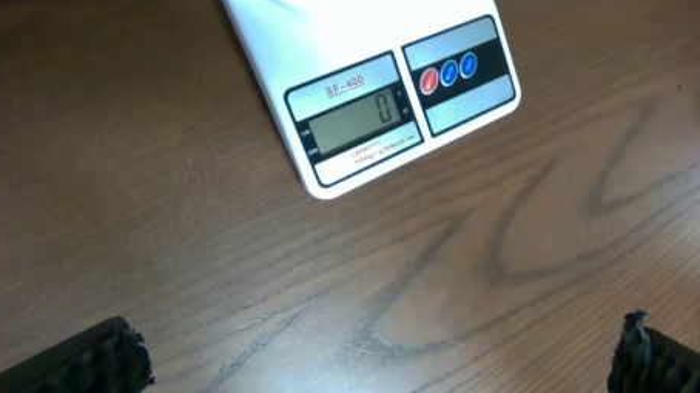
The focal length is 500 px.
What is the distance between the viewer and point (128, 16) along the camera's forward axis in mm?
253

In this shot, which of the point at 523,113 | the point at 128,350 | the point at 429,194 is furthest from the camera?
the point at 523,113

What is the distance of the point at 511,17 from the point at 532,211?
0.132m

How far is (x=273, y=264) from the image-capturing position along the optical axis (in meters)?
0.274

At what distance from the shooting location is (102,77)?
24.9 cm

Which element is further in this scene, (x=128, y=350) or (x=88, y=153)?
(x=88, y=153)

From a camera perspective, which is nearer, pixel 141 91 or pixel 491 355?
pixel 141 91

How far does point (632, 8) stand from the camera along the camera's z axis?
363 millimetres

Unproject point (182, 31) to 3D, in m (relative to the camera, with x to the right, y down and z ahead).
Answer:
(-0.086, -0.085, 0.261)

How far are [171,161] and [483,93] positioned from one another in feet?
0.594

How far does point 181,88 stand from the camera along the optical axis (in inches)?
10.26

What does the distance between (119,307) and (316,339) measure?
0.331 ft

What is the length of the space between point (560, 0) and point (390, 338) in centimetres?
25.9

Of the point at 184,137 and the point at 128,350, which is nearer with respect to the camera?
the point at 128,350

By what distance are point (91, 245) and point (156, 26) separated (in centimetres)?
11.2

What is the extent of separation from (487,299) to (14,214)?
0.260m

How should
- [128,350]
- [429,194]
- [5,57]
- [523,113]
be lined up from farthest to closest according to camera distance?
[523,113]
[429,194]
[5,57]
[128,350]

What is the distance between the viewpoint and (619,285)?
35.3 cm

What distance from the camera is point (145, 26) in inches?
10.05

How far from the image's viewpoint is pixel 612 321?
0.351m

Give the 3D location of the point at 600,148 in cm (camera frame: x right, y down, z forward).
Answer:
(18.2, -3.5, 35.0)

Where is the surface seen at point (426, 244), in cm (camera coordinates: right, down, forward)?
(4.7, 2.9, 30.4)

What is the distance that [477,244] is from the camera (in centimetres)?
31.5
